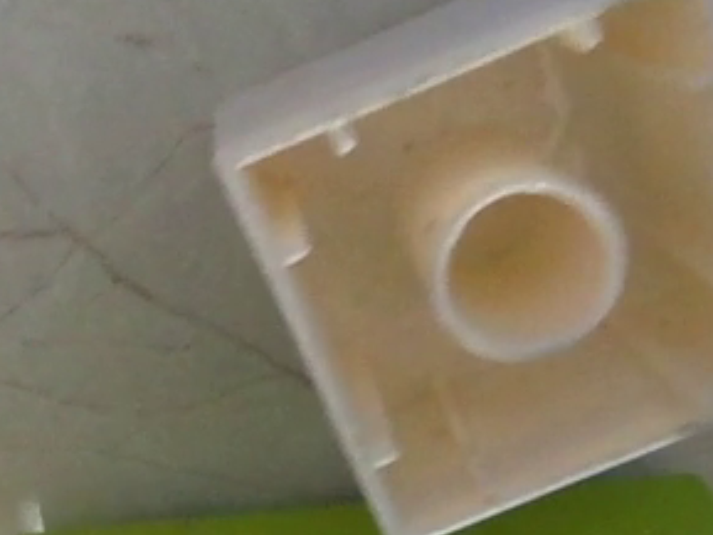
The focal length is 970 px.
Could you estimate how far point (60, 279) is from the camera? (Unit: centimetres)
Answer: 8.3cm
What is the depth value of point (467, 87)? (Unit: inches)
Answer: 2.7in
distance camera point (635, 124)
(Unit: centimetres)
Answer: 6.5cm
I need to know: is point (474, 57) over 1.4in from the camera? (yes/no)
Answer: yes
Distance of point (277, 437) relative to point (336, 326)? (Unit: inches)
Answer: 1.1in
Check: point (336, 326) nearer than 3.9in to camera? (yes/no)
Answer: yes
